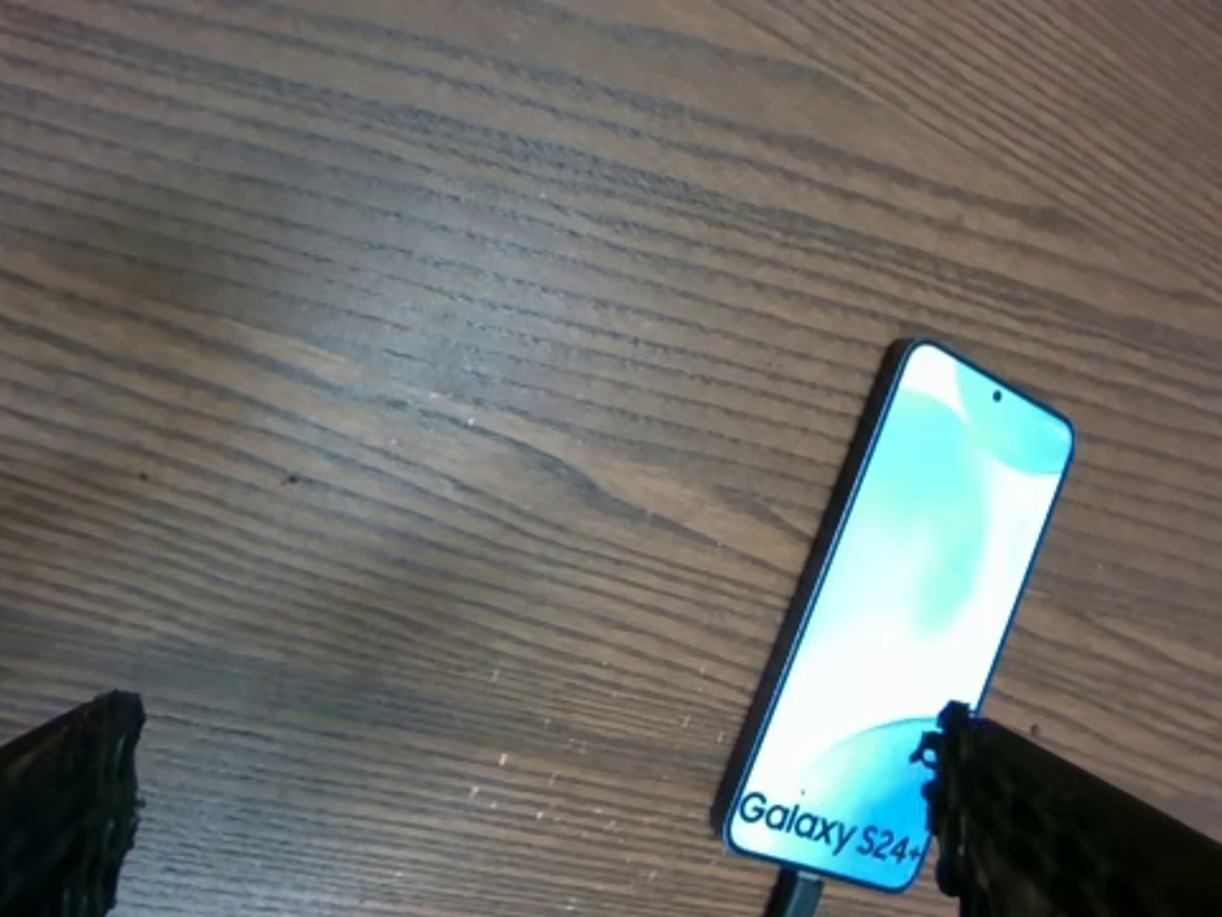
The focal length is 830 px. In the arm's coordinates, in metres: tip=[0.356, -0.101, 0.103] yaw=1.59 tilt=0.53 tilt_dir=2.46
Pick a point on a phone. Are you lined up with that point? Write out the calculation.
Phone: pixel (961, 454)
Going straight down, the gripper lands at: (380, 572)
Gap right in the image ~ 0.170 m
Gap up in the image ~ 0.028 m
Image right, in the arm's axes = (cos(yaw), sin(yaw)) = (cos(1.59), sin(1.59)) = (-0.019, 1.000)
Image up, in the arm's axes = (-sin(yaw), cos(yaw)) = (-1.000, -0.019)
Move = gap right * image right + gap up * image up = 0.170 * (-0.019, 1.000) + 0.028 * (-1.000, -0.019) = (-0.031, 0.169) m
Target = tip + move = (0.356, -0.101) + (-0.031, 0.169) = (0.325, 0.068) m
Length of the move = sqrt((-0.031)**2 + 0.169**2) = 0.172 m
Lined up (within 0.02 m)? 0.172 >= 0.02, so no
